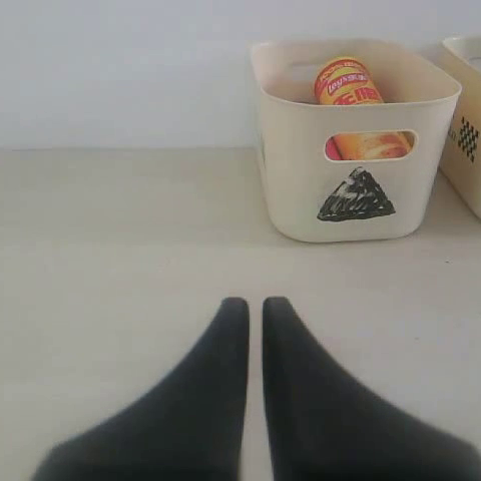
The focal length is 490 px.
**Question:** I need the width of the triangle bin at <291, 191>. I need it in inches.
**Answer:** 6.6

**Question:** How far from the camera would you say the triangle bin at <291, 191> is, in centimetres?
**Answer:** 46.1

